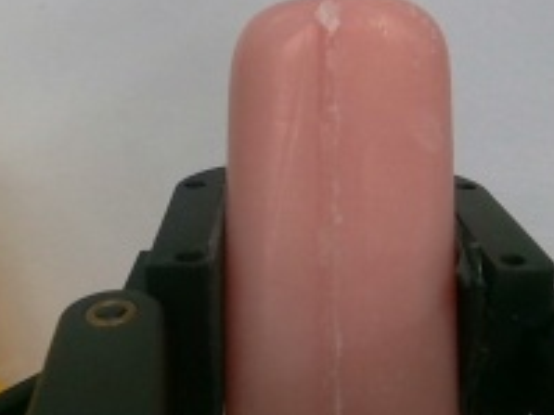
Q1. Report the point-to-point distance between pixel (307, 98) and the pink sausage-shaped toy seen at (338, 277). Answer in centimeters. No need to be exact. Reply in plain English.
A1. 2 cm

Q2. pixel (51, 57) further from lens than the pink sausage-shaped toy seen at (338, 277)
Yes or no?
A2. yes

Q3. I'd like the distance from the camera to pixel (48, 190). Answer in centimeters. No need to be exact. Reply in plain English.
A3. It's about 20 cm away.

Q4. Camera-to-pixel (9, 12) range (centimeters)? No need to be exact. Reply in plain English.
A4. Roughly 22 cm.

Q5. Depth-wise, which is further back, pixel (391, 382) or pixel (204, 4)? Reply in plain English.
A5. Pixel (204, 4).

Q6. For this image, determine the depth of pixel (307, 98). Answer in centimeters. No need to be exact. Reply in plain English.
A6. Its depth is about 8 cm.

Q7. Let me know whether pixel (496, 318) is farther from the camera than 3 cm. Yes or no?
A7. yes

